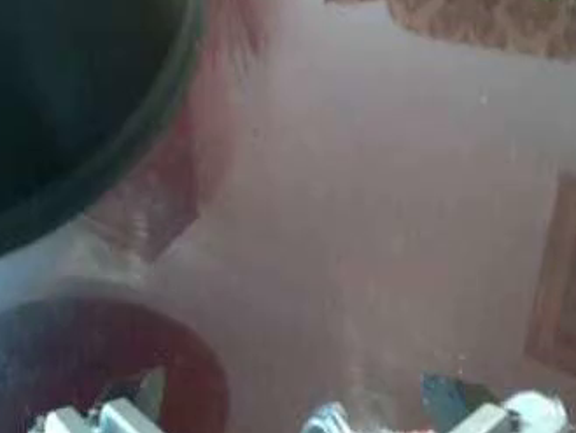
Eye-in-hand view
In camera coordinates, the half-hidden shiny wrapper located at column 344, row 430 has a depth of 298 mm.
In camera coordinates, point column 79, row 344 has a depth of 334 mm.
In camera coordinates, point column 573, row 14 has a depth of 728 mm.
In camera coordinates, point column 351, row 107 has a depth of 550 mm.
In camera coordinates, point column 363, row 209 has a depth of 436 mm.
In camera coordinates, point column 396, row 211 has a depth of 434 mm.
